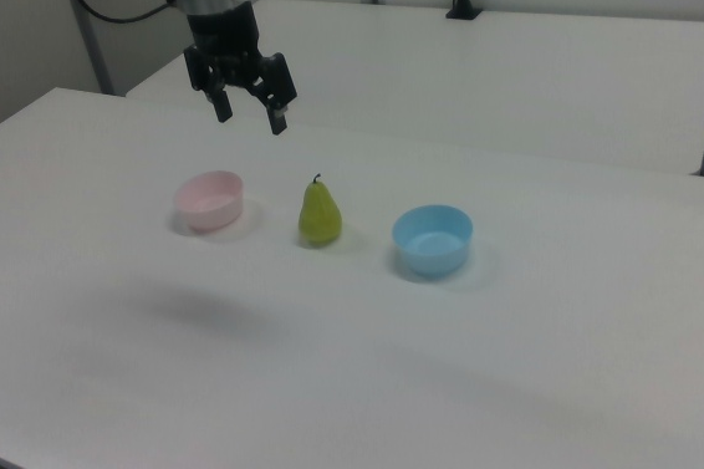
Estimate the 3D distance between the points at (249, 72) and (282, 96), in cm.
4.9
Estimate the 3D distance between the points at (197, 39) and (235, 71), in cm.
5.7
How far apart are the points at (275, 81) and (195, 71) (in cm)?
13.0
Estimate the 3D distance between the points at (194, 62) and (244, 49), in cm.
9.7
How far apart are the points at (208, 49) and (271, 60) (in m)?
0.073
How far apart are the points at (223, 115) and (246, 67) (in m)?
0.111
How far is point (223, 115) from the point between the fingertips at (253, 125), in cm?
4.5
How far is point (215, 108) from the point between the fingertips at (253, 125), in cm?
5.3
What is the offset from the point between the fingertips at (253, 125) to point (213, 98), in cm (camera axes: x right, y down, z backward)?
-5.0, -3.3, 0.1
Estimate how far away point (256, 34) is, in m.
0.881
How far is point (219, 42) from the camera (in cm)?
85.1
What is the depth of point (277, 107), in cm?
89.7
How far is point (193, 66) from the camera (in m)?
0.936
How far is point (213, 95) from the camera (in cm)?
95.0
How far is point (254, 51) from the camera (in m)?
0.876
